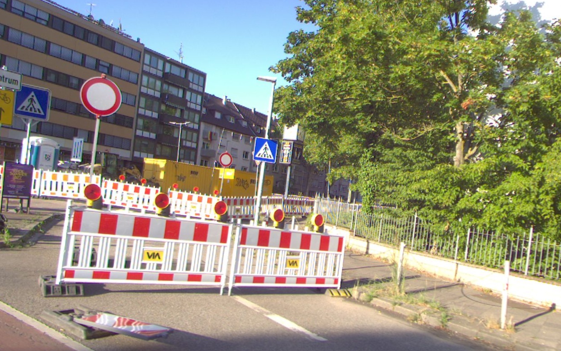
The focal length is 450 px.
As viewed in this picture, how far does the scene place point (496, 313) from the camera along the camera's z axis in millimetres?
6999

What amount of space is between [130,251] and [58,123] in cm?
5016

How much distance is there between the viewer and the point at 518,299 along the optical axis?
8.14m

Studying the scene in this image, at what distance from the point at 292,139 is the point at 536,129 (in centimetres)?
1955

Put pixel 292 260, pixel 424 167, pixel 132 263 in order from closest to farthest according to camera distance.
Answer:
1. pixel 132 263
2. pixel 292 260
3. pixel 424 167

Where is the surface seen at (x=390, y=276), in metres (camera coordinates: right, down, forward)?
(2.37, 2.10, 9.31)

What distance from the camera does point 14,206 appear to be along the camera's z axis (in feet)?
48.6

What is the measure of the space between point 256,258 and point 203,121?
62.6m

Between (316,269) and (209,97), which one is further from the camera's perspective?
(209,97)

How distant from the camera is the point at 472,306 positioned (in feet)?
23.9

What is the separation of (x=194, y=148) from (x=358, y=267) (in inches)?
2492

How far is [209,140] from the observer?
73651mm

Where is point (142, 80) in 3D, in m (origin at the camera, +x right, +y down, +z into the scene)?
(-18.31, -12.18, 62.98)

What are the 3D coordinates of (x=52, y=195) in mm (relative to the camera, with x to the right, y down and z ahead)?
(-8824, 794, 18402)

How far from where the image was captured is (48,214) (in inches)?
518

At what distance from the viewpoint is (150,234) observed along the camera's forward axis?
20.0 feet

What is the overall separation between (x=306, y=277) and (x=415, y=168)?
4279mm

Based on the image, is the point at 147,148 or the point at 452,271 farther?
the point at 147,148

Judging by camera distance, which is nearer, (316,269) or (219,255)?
(316,269)

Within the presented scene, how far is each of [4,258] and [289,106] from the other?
10393 mm

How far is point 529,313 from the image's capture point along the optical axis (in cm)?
717

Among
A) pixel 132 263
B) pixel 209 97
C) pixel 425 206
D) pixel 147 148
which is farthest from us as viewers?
pixel 209 97

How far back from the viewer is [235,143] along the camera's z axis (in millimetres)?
79331
